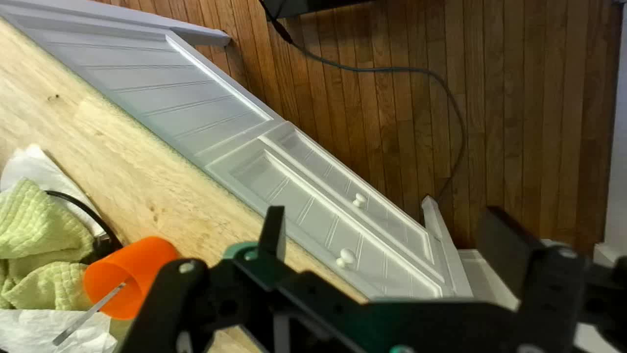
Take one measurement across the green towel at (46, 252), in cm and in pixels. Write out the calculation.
Actual size ≈ 14.4 cm
Edge pixels: (46, 193), (46, 308)
Size in pixels = 308 − 193 = 115 px
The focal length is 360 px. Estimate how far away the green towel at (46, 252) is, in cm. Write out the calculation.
Distance = focal length × actual size / size in pixels = 360 × 14.4 / 115 = 45.1 cm
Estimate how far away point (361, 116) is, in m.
1.229
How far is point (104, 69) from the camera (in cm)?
49.8
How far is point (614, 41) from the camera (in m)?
1.019
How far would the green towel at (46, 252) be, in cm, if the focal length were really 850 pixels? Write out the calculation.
Distance = focal length × actual size / size in pixels = 850 × 14.4 / 115 = 106.4 cm
